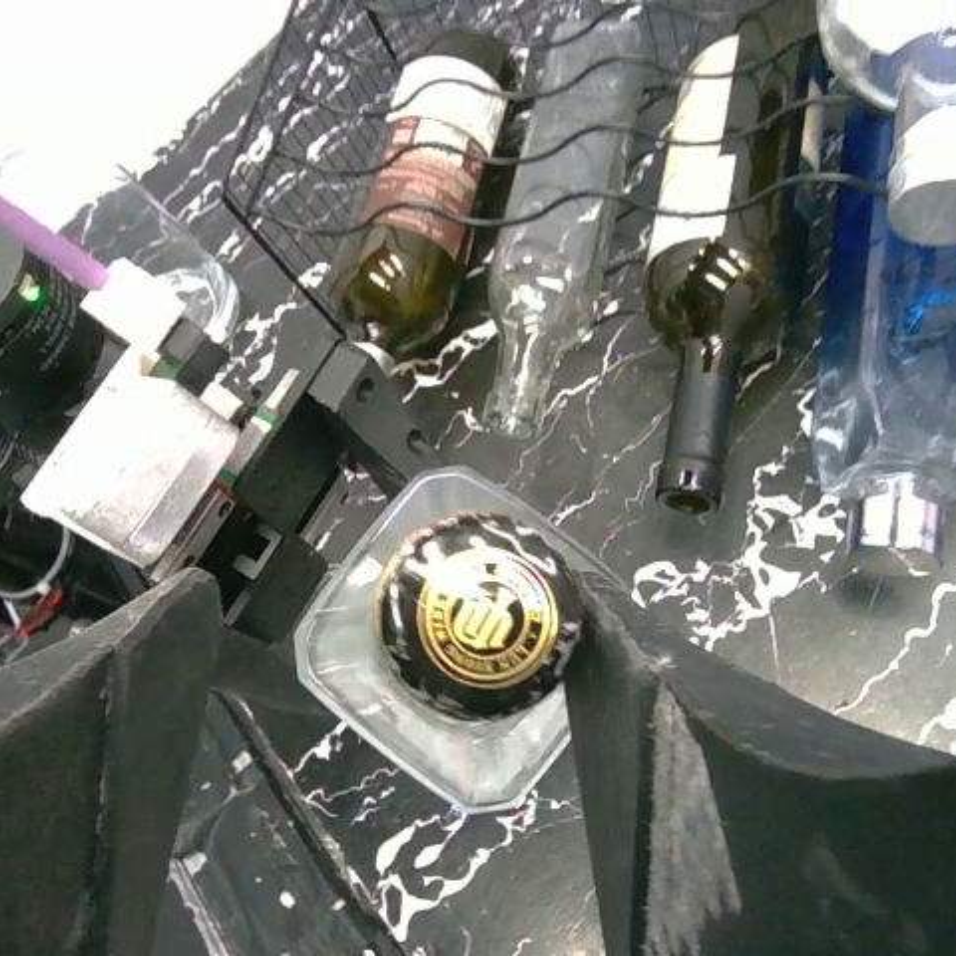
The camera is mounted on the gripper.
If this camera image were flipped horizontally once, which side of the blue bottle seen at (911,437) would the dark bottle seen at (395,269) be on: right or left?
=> right
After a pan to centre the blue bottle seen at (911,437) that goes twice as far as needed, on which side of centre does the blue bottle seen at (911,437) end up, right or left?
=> left
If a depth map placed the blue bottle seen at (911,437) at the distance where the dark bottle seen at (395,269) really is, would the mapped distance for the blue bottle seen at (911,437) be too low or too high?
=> too high
